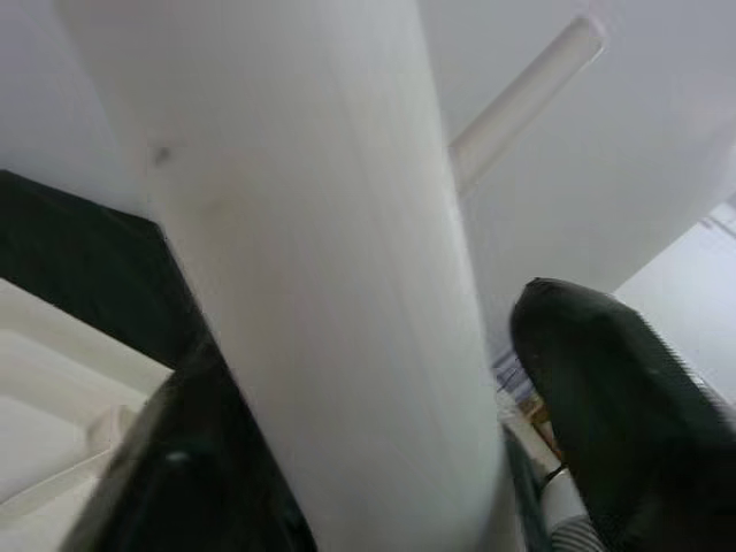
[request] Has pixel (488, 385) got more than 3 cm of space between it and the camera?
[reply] yes
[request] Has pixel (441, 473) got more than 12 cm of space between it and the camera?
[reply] no
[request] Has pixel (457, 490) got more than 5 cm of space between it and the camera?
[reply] yes
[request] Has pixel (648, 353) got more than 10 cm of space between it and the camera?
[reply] no
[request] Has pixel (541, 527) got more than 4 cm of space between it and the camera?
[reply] yes
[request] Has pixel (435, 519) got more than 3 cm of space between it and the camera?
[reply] yes
